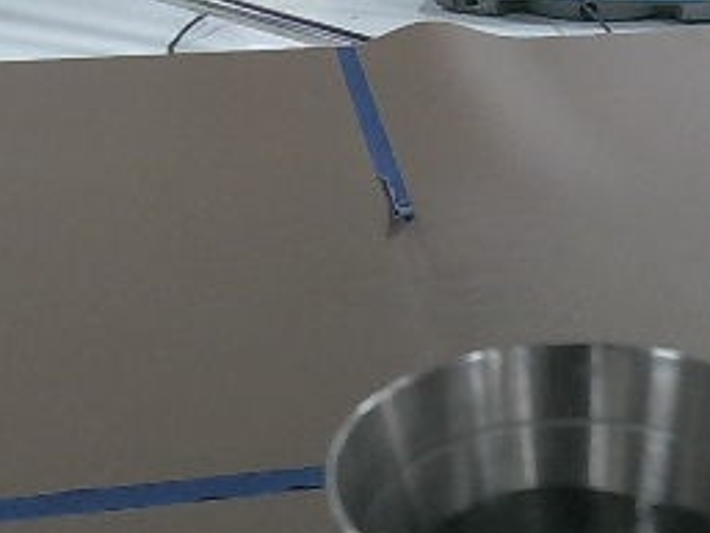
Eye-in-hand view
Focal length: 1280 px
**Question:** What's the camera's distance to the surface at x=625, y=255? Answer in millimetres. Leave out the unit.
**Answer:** 454

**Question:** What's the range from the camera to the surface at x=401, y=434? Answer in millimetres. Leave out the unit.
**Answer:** 210

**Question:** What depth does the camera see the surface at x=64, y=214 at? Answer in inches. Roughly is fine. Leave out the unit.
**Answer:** 20

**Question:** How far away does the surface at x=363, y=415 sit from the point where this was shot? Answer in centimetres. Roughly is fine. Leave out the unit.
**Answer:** 21

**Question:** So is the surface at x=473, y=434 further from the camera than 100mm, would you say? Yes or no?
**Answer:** Yes.

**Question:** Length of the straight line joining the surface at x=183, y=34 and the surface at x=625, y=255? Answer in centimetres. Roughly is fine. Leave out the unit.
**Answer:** 73

